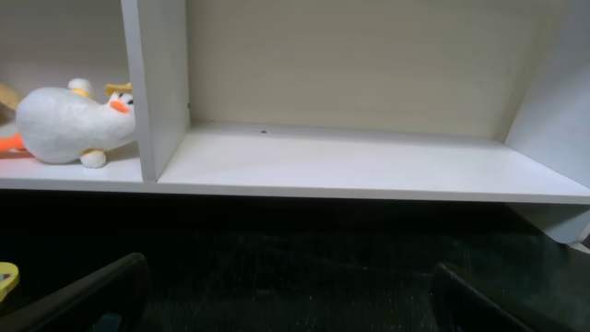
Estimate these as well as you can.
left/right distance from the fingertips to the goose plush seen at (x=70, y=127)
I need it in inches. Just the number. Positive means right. -8.6
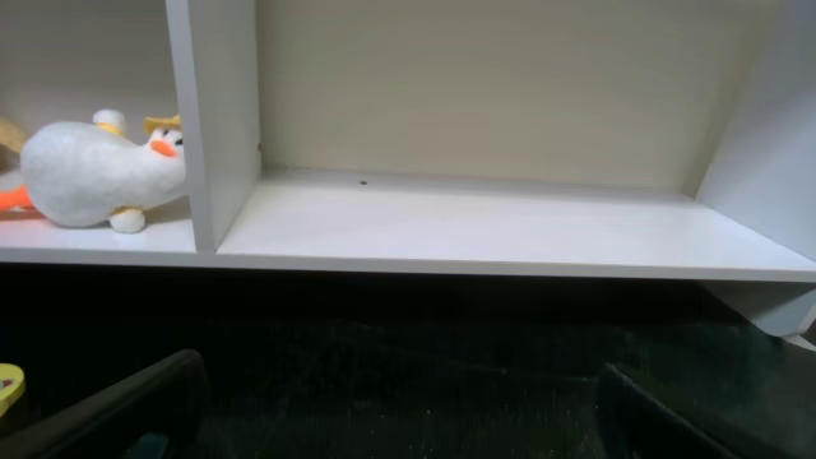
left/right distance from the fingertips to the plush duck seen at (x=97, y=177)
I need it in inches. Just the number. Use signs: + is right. -8.6
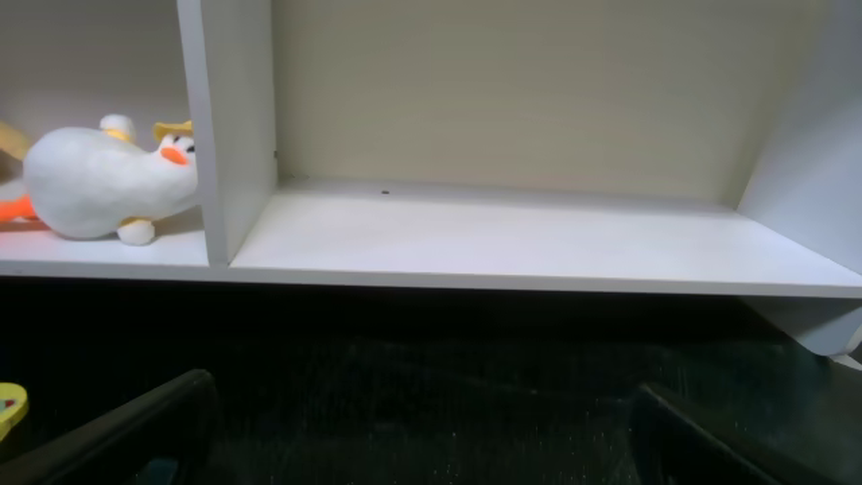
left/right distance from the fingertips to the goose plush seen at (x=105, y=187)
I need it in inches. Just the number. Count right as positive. -8.5
